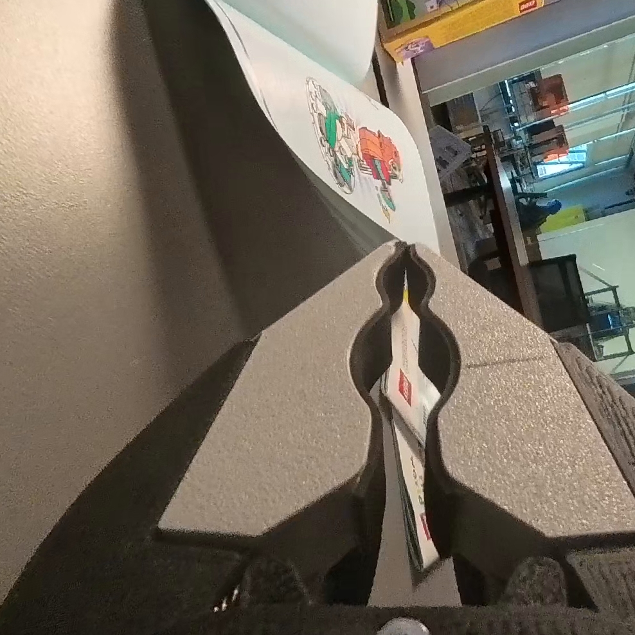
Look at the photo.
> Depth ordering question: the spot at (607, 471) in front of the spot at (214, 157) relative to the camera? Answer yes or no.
yes
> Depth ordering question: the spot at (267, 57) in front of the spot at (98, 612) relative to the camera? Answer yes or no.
no
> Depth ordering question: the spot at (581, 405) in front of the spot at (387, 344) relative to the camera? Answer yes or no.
yes
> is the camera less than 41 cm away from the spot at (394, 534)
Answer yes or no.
yes
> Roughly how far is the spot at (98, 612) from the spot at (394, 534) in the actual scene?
around 18.4 cm
